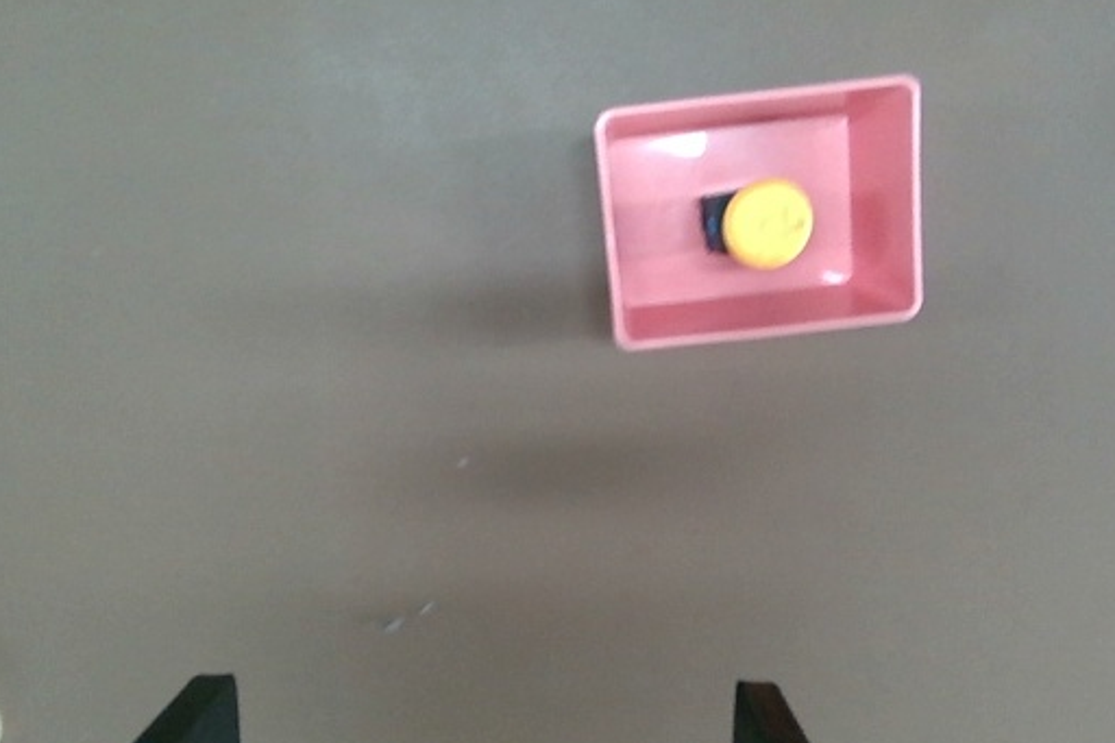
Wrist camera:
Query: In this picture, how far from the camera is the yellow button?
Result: 0.371 m
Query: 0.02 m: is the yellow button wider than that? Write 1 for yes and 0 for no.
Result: 1
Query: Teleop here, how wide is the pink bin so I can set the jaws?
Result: 0.154 m
